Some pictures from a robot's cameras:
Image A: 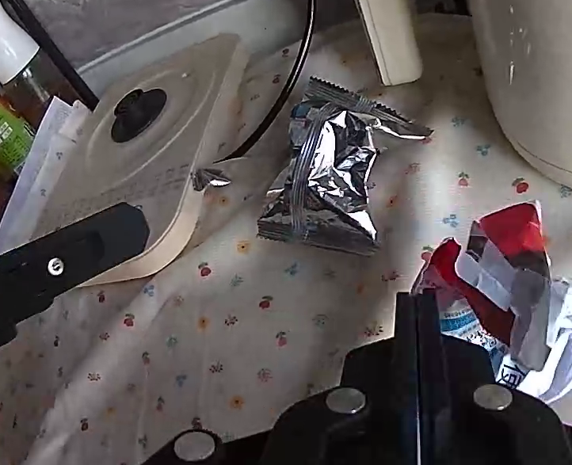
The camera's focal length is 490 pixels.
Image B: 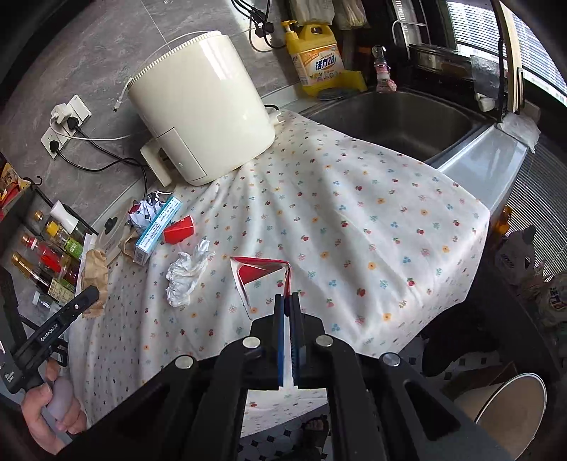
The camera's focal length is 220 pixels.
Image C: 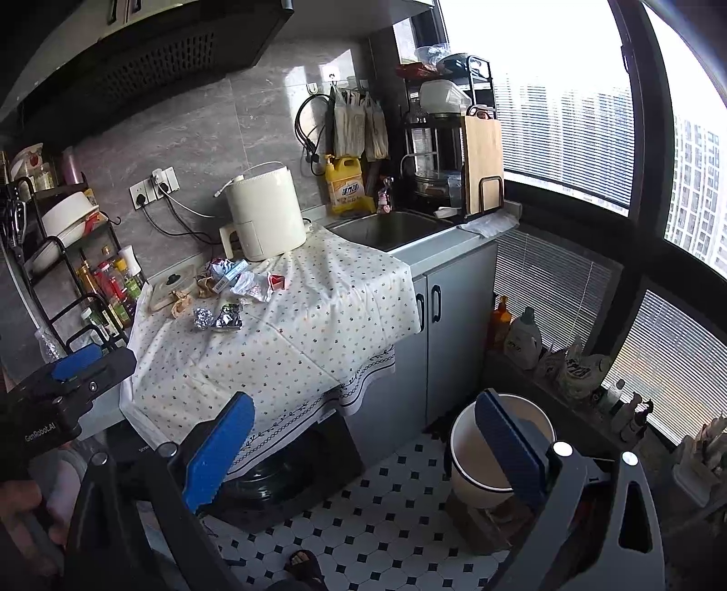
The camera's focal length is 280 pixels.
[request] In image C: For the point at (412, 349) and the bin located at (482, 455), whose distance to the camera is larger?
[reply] point at (412, 349)
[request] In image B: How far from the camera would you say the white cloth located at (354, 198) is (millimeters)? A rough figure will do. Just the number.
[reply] 233
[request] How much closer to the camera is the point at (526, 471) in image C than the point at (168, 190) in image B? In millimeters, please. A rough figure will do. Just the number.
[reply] 371
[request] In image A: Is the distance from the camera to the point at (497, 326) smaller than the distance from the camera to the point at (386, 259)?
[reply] Yes.
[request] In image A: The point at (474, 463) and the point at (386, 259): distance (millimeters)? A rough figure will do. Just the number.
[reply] 154
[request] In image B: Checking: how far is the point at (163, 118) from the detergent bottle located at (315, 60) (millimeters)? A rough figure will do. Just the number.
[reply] 425
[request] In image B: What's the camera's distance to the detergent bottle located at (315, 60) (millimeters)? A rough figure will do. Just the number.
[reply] 421
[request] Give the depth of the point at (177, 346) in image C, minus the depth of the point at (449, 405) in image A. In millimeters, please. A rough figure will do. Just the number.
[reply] 447
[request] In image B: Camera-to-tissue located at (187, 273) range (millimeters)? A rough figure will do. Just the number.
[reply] 251
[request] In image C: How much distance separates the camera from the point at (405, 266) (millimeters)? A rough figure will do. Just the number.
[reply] 638
